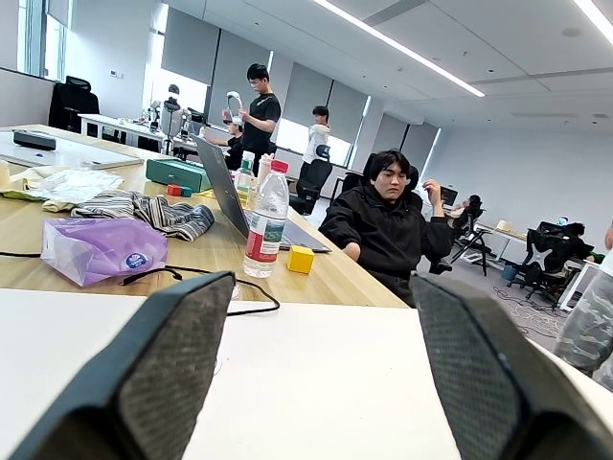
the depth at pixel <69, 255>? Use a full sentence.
Pixel <69, 255> appears at a camera distance of 38.5 centimetres.
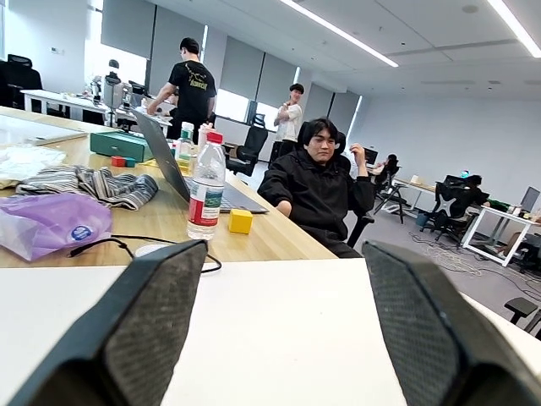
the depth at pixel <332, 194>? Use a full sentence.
Pixel <332, 194> appears at a camera distance of 131.0 centimetres.
